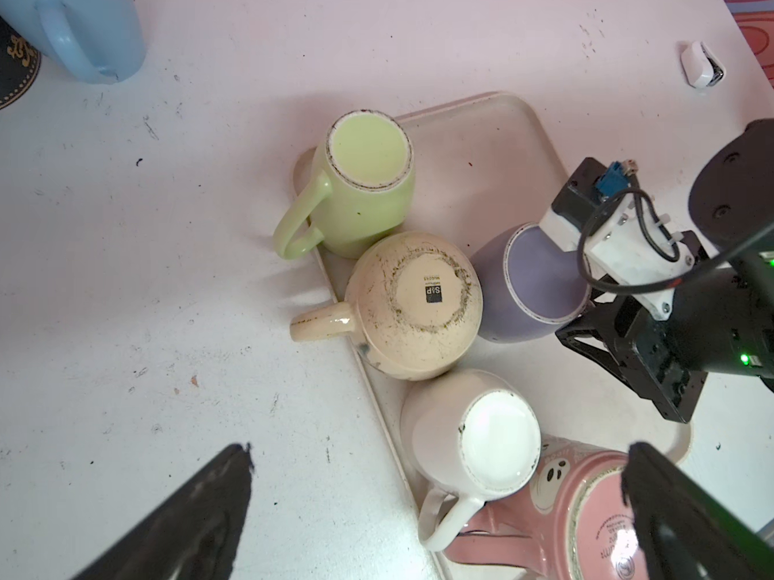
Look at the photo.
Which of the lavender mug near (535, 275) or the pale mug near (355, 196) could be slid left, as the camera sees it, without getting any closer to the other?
the pale mug
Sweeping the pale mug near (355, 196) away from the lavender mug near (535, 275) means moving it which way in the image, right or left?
left
